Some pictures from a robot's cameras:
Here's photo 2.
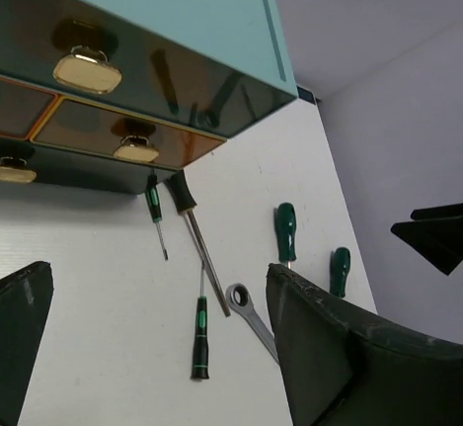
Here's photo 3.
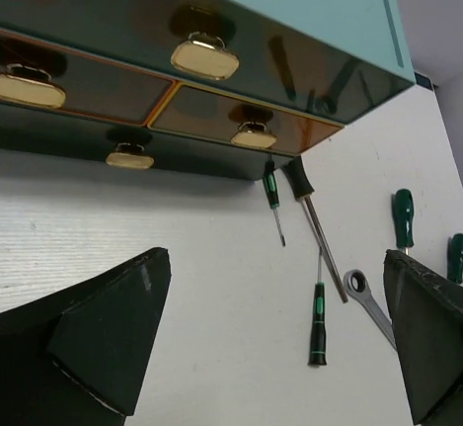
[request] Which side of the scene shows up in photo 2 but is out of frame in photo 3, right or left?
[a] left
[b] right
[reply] b
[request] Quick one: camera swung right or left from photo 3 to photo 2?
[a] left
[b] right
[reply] b
